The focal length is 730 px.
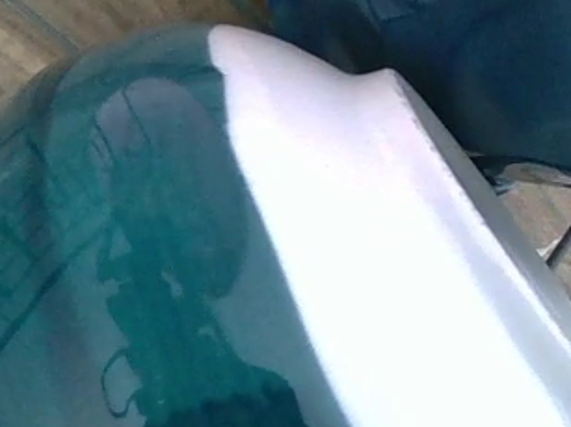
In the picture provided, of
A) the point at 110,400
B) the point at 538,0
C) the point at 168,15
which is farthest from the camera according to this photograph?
the point at 168,15

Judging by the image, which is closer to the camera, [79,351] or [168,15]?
[79,351]

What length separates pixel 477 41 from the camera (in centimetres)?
9.7

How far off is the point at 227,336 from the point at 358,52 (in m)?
0.069

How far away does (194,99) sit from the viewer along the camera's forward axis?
0.074 metres

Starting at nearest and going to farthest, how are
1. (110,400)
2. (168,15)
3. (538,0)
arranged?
(110,400)
(538,0)
(168,15)

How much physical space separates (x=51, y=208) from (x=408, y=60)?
0.062 metres

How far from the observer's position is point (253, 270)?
0.066m

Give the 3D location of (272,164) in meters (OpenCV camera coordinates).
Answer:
(-0.001, -0.005, 0.071)

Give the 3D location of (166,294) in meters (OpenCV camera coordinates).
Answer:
(-0.011, 0.007, 0.065)

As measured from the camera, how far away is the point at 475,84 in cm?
10.0

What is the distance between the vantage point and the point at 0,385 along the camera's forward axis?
6.4 centimetres

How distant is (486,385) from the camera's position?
71 millimetres

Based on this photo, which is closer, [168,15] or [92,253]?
[92,253]

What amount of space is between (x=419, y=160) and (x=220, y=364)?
0.098ft

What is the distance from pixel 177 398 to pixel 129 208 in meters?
0.018

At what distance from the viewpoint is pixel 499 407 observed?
71mm

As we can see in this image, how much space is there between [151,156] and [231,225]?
11 mm

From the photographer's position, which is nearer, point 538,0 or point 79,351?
point 79,351

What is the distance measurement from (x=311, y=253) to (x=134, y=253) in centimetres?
1.6

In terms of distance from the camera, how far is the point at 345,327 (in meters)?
0.067

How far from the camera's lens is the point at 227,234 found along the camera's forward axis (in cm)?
6.7

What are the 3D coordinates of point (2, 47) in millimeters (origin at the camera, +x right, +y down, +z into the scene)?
(-60, -35, 151)
